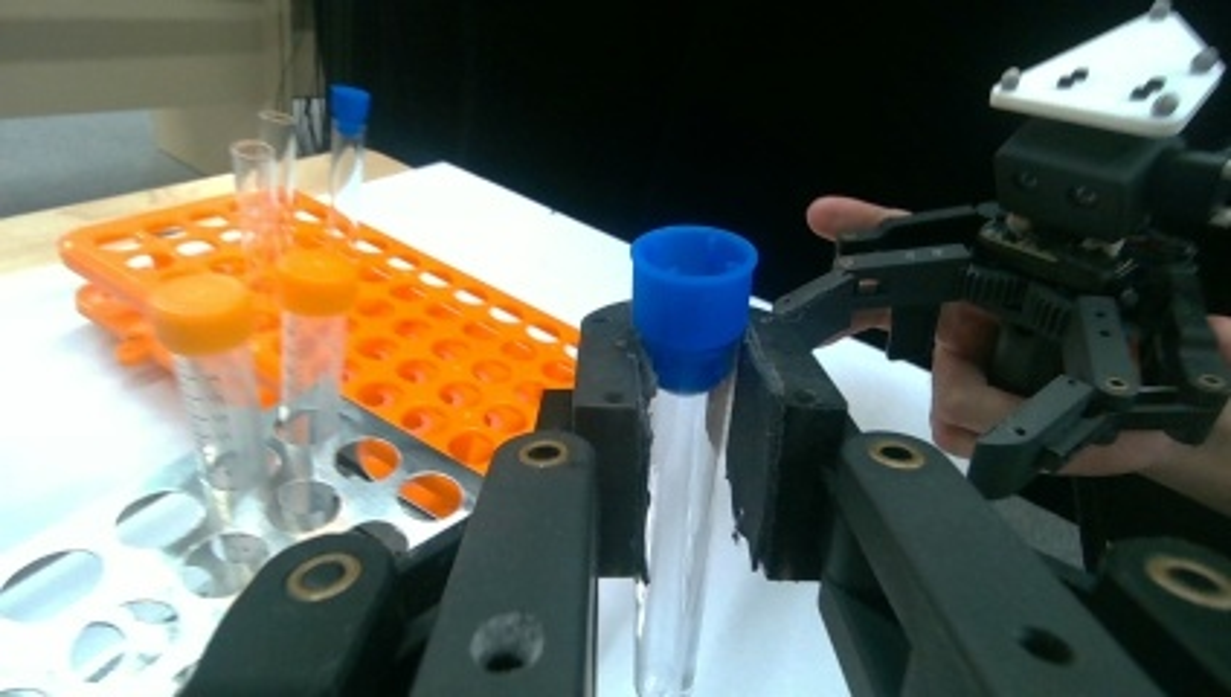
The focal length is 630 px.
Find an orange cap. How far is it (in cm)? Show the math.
Pixel: (201, 300)
Edge pixels: (200, 274), (200, 352)
Span in the image = 352 - 274 = 78 px
Real span ≈ 1.9 cm
Distance = focal length × real span / span in the image = 630 × 1.9 / 78 = 15.3 cm
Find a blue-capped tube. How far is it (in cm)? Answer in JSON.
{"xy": [669, 306], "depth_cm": 8.9}
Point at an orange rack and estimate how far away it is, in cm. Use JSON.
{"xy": [460, 355], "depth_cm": 28.6}
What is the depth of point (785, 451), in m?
0.08
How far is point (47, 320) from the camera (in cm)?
30.4
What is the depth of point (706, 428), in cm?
9.8
